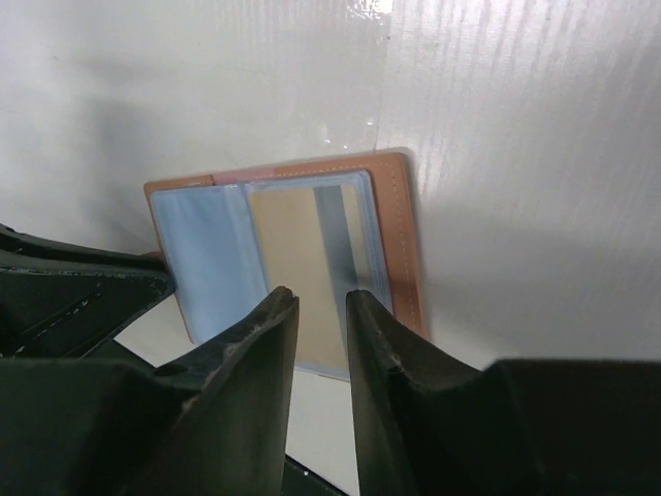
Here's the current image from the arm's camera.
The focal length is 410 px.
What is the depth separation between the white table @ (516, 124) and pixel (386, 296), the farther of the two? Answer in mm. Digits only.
42
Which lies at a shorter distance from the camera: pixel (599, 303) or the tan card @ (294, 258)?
pixel (599, 303)
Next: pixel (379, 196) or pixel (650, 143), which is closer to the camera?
pixel (650, 143)
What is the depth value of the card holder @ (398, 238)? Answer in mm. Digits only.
153
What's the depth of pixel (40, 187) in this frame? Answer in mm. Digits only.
305
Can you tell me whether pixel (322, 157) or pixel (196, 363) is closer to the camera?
pixel (196, 363)
